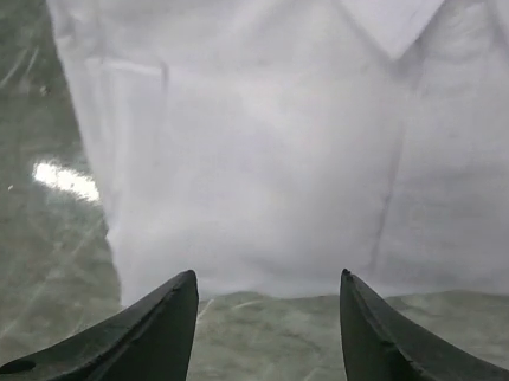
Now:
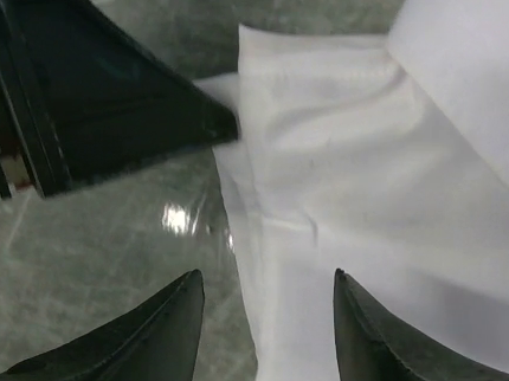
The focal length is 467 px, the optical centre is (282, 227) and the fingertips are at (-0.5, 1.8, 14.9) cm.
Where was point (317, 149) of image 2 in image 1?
out of view
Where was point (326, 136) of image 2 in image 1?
out of view
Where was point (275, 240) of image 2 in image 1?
[126, 78]
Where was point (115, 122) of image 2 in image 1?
out of view
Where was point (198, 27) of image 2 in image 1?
out of view
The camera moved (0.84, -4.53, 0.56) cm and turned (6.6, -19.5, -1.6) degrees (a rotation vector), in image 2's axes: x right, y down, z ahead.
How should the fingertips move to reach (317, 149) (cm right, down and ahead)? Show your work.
Match in image 1: out of view, so can't triangulate
Estimated depth ~ 19.0 cm
Right of the camera = (x - centre x) * depth / focal length = (317 - 282) * 19.0 / 467 = 1.4 cm
Down from the camera = (y - centre y) * depth / focal length = (149 - 227) * 19.0 / 467 = -3.2 cm
From the fingertips = (right, down, depth) - fingertips = (1.4, -3.2, 19.0) - (-0.5, 1.8, 14.9) = (1.9, -5.0, 4.1) cm
If I closed now, would that point be between the fingertips? no
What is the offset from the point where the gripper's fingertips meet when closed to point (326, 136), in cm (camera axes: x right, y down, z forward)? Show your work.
Match in image 1: out of view, so can't triangulate
Estimated depth ~ 18.9 cm
Right of the camera = (x - centre x) * depth / focal length = (326 - 282) * 18.9 / 467 = 1.8 cm
Down from the camera = (y - centre y) * depth / focal length = (136 - 227) * 18.9 / 467 = -3.7 cm
From the fingertips = (right, down, depth) - fingertips = (1.8, -3.7, 18.9) - (-0.5, 1.8, 14.9) = (2.3, -5.5, 4.0) cm
If I closed now, would that point be between the fingertips? no
